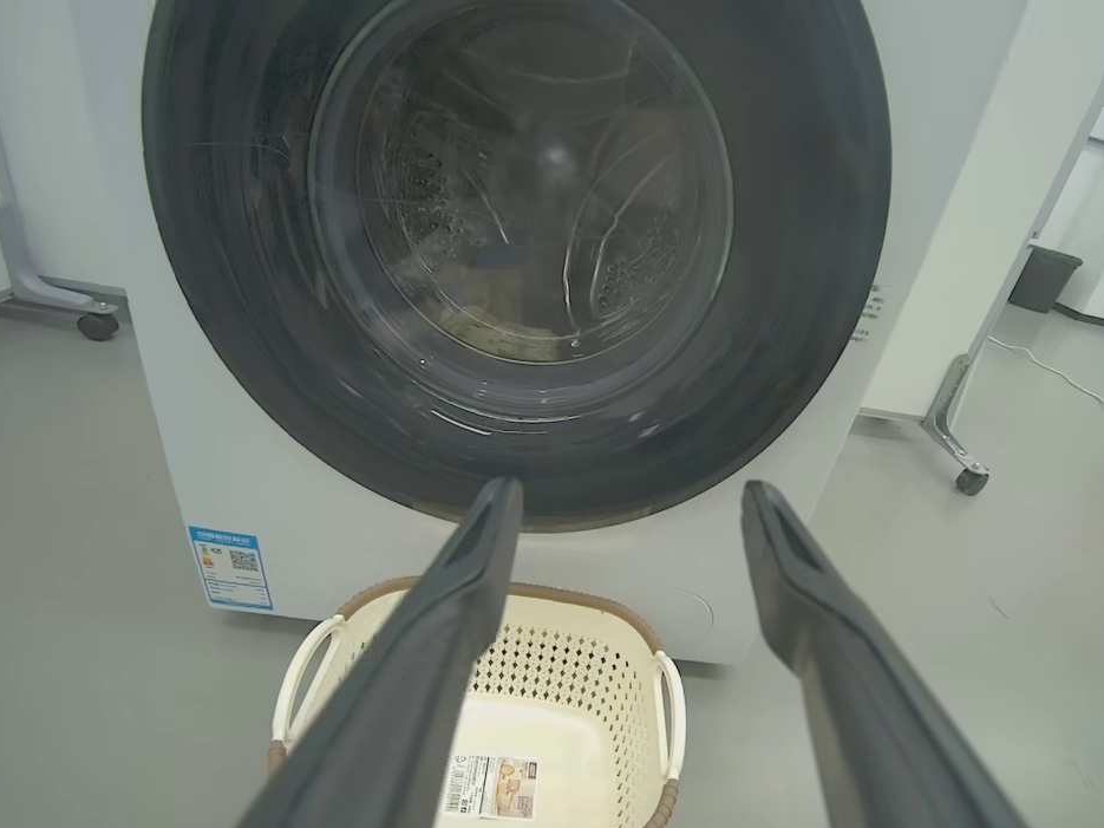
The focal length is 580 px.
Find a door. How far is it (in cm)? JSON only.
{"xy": [805, 238], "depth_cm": 38.1}
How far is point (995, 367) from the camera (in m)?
1.937
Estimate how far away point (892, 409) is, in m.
1.259
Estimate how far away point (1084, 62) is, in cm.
92.3
